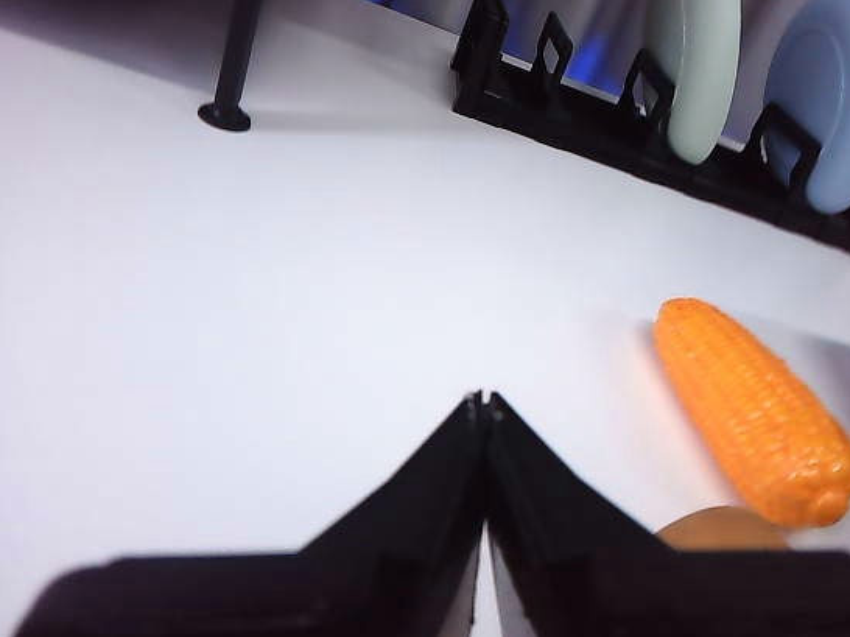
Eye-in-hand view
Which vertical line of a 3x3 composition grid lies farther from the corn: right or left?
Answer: Left
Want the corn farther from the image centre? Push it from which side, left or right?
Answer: Left
